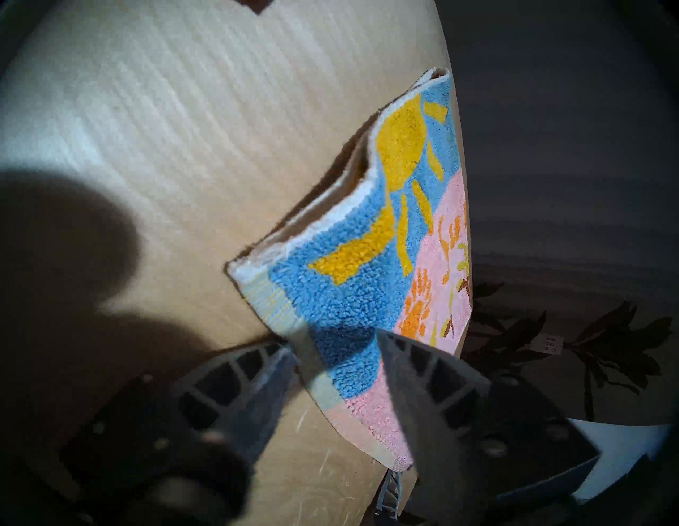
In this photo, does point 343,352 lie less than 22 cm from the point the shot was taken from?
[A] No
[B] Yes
B
